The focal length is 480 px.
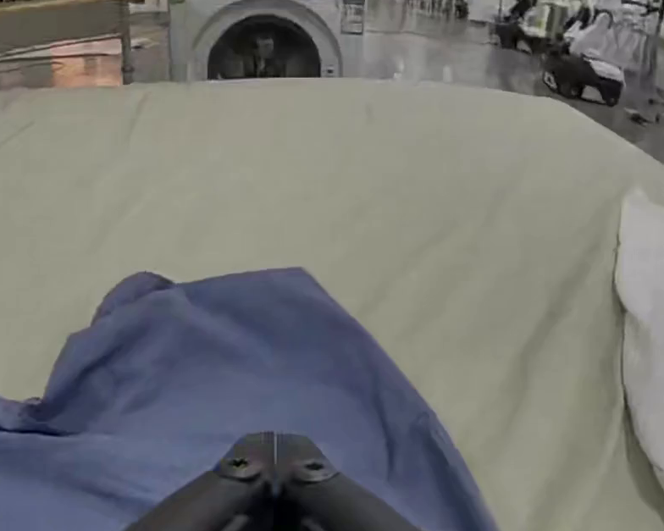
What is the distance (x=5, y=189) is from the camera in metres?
0.435

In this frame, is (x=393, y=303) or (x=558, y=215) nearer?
(x=393, y=303)

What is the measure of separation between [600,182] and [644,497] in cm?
46.2

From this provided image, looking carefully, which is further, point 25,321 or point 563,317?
point 563,317

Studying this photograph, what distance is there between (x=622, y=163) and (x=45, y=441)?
30.97 inches

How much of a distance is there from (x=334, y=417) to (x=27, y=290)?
9.85 inches

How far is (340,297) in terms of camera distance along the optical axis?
352 mm

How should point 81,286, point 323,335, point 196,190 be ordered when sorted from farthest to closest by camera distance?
point 196,190 > point 81,286 > point 323,335

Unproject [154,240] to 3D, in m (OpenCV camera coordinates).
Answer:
(-0.150, -0.020, 0.388)

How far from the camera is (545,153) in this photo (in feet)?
2.117

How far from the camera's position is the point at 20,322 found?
291mm

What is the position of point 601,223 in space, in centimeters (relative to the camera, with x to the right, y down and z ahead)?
(29.9, -4.1, 48.2)

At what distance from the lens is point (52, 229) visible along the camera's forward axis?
384 millimetres

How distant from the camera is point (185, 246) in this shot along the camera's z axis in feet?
1.264

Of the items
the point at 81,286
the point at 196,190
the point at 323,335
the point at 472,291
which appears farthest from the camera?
the point at 196,190

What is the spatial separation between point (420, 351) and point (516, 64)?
571.3cm

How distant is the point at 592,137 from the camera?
0.750 metres

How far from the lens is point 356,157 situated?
561 millimetres

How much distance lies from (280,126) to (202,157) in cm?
14.3

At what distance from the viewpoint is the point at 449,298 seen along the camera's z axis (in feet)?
1.181

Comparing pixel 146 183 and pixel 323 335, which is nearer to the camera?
pixel 323 335

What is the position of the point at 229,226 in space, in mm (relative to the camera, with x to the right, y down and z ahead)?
(-90, -34, 416)

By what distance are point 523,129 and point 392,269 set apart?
1.594 ft
